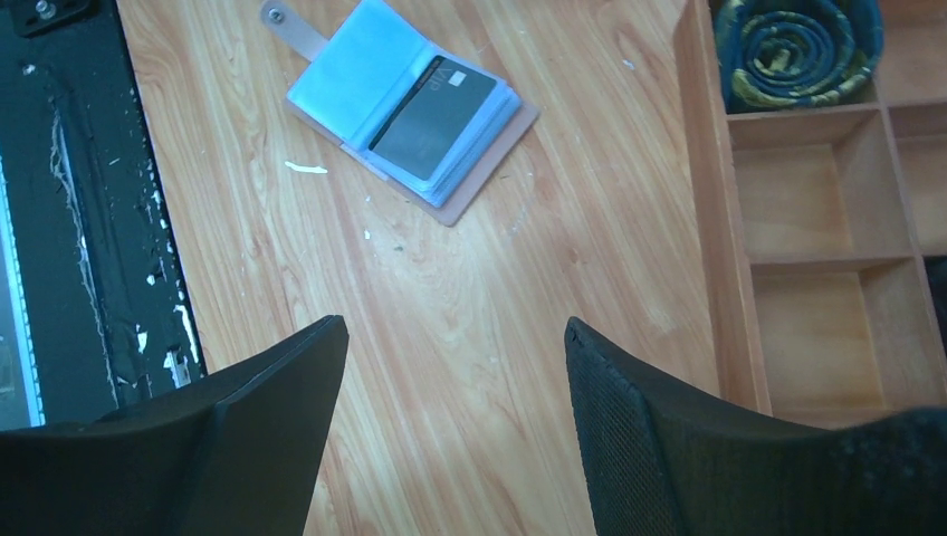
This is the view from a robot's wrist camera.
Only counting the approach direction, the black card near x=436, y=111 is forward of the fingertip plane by 20.9 centimeters.
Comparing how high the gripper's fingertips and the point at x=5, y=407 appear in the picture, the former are higher.
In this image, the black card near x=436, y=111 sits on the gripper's left.
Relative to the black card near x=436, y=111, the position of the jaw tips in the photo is lower.
